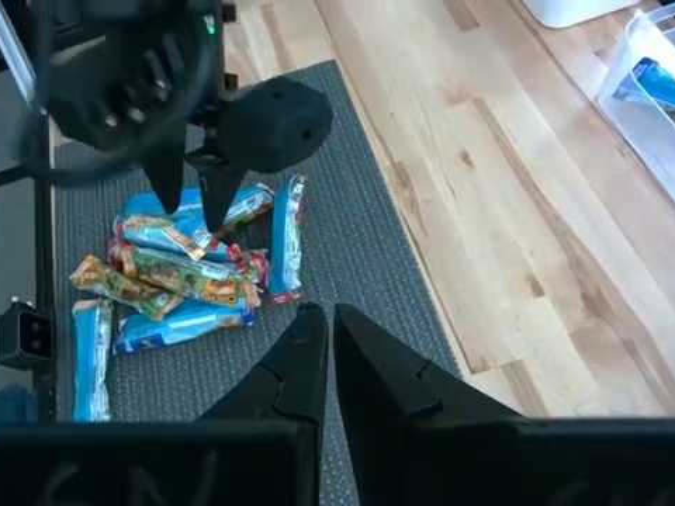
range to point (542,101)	49.9 cm.
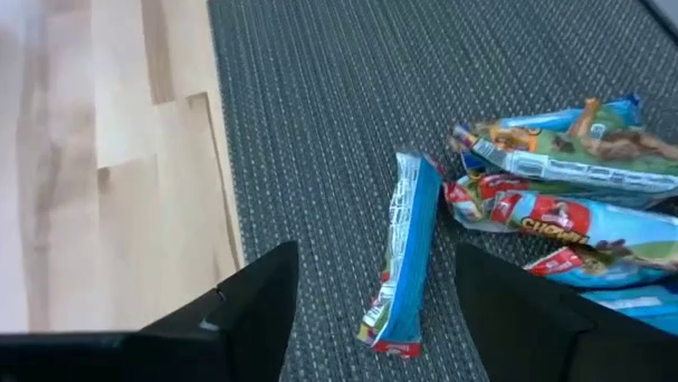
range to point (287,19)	31.1 cm.
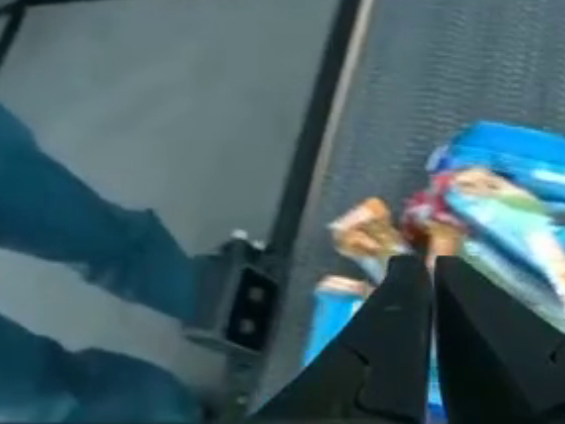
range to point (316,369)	6.9 cm.
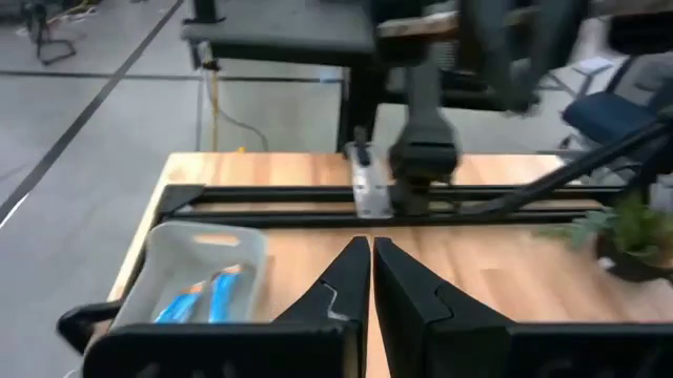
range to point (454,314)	6.0 cm.
